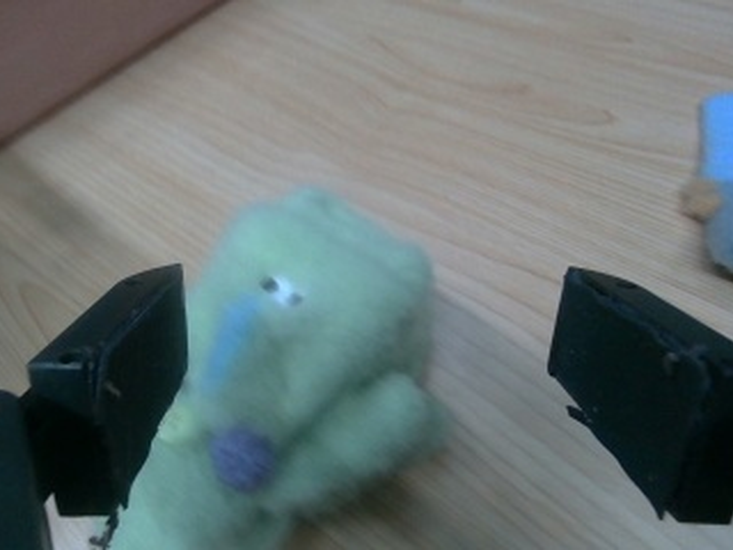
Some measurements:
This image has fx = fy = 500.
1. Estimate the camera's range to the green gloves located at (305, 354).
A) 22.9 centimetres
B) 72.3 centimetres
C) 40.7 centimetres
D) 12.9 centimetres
D
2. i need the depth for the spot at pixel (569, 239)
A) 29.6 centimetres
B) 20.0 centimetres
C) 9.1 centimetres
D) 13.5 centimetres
B
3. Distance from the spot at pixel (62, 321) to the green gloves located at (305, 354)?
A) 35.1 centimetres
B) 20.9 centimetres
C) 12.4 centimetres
C
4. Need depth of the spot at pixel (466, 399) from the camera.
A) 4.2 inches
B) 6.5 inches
B
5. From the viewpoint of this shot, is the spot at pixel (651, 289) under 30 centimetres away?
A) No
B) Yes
B
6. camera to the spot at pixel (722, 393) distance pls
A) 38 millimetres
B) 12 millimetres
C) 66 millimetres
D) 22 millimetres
C
